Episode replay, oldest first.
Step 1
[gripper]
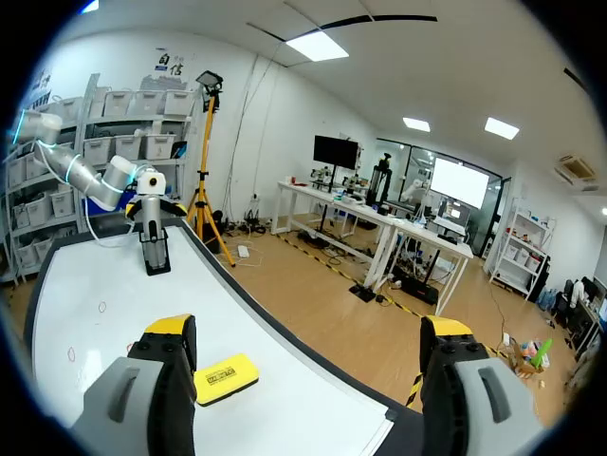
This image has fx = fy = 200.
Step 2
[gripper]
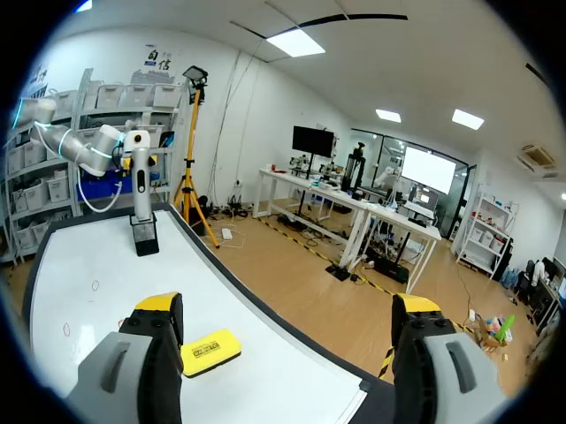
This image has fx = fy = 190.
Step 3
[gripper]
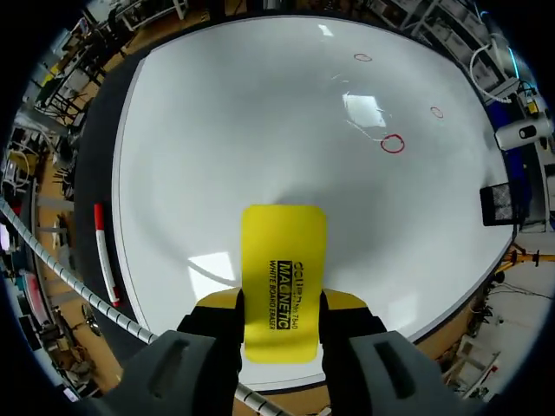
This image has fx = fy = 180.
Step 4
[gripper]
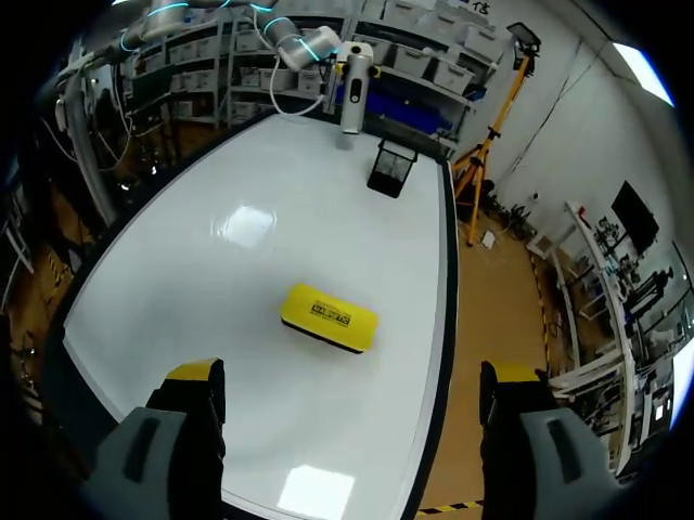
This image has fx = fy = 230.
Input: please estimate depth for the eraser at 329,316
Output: 0.26 meters
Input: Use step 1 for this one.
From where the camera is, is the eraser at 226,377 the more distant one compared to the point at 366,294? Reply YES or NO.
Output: NO
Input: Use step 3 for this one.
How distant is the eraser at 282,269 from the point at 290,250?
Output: 0.01 meters
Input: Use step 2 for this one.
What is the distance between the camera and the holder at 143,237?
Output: 0.39 meters
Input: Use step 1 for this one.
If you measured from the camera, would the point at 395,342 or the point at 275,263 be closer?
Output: the point at 395,342
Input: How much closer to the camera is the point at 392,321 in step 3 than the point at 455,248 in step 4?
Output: 0.26 meters
